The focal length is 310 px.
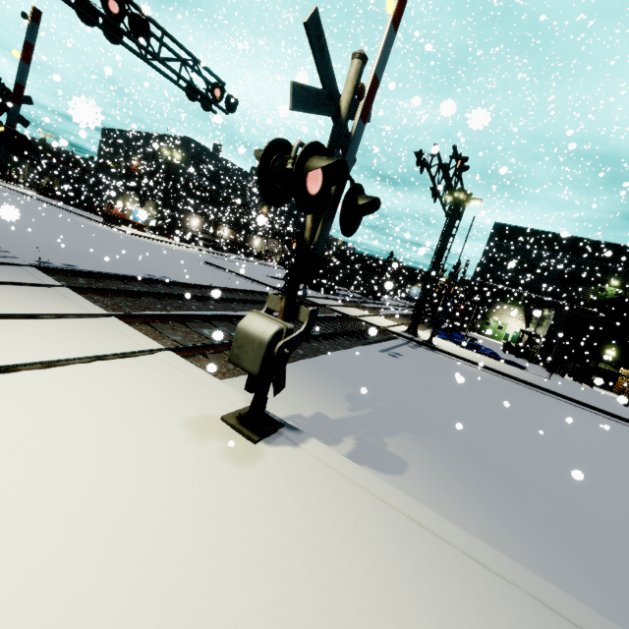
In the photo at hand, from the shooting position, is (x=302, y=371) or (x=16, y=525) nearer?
(x=16, y=525)

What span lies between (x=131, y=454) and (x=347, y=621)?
2590mm

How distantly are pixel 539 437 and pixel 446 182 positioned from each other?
13.0 m

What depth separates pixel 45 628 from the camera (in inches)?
74.5

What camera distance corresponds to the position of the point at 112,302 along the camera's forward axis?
8984mm

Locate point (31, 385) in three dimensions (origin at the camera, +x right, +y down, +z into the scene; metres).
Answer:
(-3.63, 0.92, 4.04)

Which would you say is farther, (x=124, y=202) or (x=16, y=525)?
(x=124, y=202)

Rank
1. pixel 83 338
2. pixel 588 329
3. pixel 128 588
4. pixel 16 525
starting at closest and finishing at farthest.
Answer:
pixel 128 588 < pixel 16 525 < pixel 83 338 < pixel 588 329

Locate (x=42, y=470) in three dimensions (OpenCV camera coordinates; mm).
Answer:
(-2516, 1442, 2912)

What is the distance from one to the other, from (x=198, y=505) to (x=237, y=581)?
80cm

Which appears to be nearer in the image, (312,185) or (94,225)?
(312,185)

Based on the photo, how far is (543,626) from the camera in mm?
2896

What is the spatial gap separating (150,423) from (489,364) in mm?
18781

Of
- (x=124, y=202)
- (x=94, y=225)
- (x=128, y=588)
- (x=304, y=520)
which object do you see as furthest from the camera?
(x=124, y=202)

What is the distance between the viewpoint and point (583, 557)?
442cm

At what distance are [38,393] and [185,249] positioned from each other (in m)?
36.2

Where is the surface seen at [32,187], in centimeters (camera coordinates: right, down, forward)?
(-6502, -2939, 7262)

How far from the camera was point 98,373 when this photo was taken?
189 inches

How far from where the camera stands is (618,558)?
183 inches

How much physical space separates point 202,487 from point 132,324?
18.8ft

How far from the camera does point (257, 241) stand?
6656cm

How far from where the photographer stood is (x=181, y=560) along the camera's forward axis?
8.19 feet

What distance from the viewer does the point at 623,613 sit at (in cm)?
366
